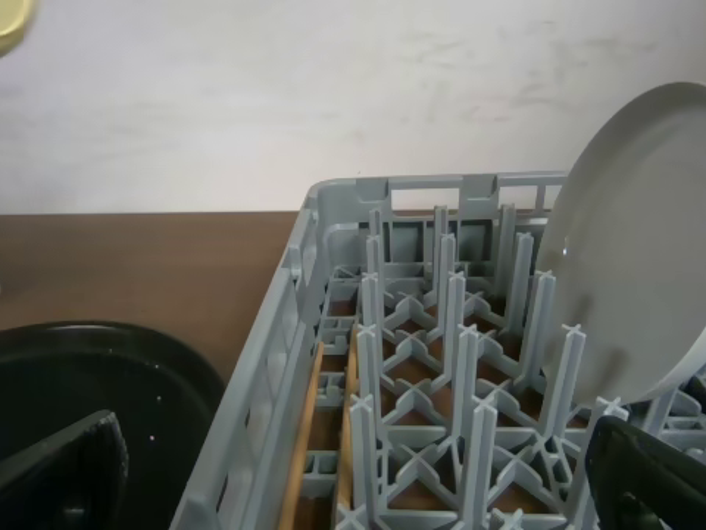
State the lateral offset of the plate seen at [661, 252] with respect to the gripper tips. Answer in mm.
173 millimetres to the right to line up with the plate seen at [661, 252].
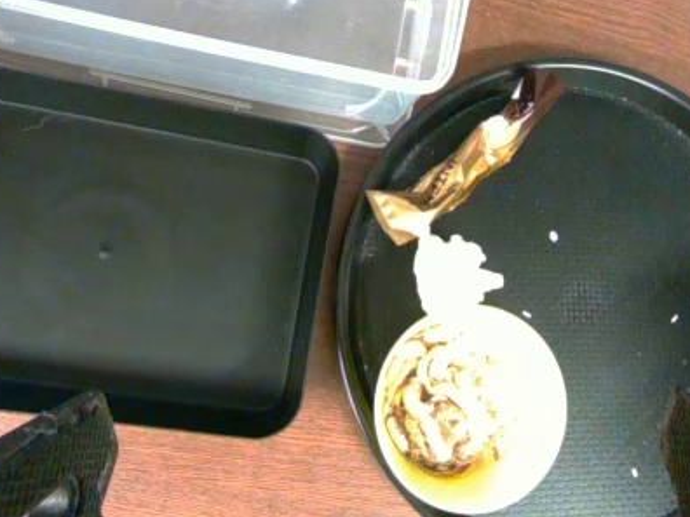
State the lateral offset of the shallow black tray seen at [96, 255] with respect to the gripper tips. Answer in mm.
185 millimetres to the left to line up with the shallow black tray seen at [96, 255].
